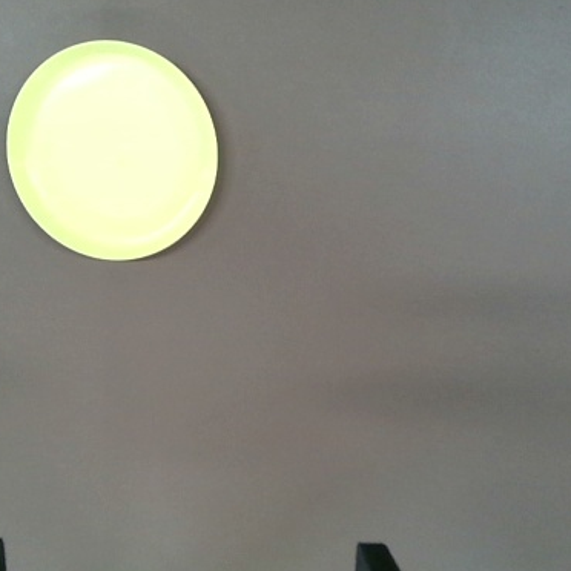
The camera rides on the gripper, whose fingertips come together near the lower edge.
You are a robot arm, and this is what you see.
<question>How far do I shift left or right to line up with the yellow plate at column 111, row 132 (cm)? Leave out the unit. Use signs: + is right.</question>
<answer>-8.8</answer>
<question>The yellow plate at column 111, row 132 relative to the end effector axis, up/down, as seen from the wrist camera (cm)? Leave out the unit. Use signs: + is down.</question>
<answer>-20.2</answer>
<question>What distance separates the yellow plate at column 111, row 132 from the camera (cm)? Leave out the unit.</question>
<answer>52.8</answer>
